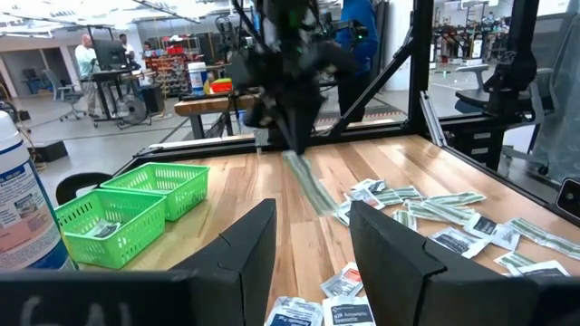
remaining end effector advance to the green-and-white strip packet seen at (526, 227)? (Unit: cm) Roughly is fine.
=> Roughly 23 centimetres.
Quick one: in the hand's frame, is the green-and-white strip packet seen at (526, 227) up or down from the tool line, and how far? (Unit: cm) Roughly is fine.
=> You'd move 15 centimetres down.
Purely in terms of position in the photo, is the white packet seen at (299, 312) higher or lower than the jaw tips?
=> The white packet seen at (299, 312) is lower in the photo.
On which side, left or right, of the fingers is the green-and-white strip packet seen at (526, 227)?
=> That's right.
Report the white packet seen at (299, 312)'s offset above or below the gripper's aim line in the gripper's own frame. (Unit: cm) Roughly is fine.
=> Shift 18 centimetres down.
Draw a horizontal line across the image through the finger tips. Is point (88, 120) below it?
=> No.
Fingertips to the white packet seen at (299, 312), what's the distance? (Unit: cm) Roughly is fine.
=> Looks like 22 centimetres.
